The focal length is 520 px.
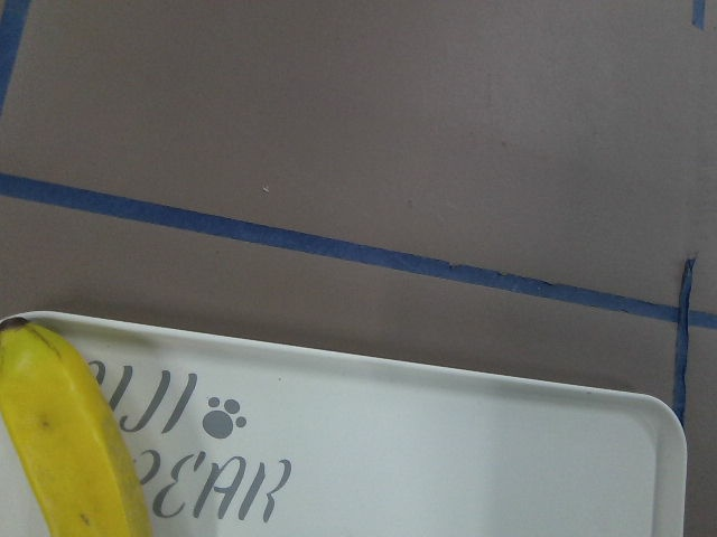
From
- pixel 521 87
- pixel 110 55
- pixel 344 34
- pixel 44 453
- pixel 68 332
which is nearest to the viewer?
pixel 44 453

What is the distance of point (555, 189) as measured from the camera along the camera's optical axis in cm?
31.5

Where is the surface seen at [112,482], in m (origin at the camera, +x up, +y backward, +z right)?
(-0.081, -0.199, -0.094)

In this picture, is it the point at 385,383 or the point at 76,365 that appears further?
the point at 385,383

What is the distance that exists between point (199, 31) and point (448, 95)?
5.47 inches

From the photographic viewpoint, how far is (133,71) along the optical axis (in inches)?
9.95

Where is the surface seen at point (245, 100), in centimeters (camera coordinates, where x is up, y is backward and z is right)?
(8.8, -26.7, -5.8)

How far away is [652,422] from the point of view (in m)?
0.312

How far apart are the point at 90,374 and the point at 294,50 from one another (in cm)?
18.8

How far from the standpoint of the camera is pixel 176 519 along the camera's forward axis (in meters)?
0.236

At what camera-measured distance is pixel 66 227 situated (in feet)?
0.780

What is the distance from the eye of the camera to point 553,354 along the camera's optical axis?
0.303m

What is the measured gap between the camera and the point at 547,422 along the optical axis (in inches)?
11.60

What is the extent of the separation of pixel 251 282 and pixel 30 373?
0.100 m

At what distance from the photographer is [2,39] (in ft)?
0.781

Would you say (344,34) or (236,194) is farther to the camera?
(344,34)

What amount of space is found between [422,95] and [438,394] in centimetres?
16.7

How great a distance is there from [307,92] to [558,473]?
252 mm

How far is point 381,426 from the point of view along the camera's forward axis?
26.8 cm

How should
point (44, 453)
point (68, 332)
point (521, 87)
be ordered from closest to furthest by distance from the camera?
1. point (44, 453)
2. point (68, 332)
3. point (521, 87)

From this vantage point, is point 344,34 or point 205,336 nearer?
point 205,336

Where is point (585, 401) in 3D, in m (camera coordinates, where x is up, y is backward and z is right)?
(-0.075, -0.302, 0.131)

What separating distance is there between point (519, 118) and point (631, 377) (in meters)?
0.172
